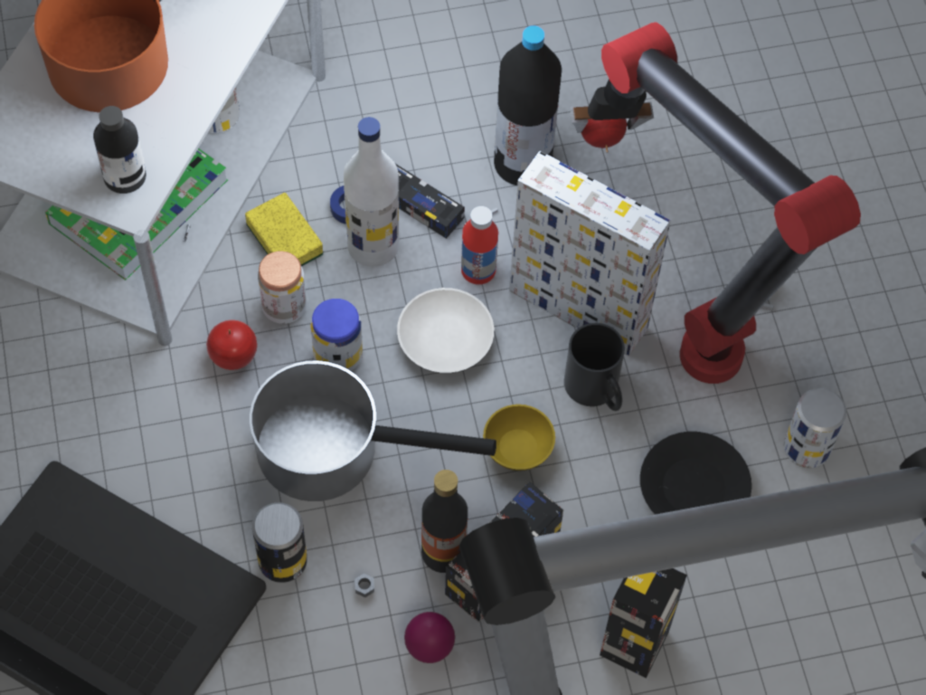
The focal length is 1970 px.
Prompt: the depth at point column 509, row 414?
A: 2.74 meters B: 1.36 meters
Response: A

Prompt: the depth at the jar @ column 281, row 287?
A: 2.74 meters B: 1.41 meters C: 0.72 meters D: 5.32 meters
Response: A

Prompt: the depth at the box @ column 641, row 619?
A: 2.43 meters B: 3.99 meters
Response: A

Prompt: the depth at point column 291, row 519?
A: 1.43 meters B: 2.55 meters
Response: B

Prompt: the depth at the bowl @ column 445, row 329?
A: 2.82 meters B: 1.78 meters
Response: A

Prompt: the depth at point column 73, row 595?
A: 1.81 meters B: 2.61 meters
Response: B

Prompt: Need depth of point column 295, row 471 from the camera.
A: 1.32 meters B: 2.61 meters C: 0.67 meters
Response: B

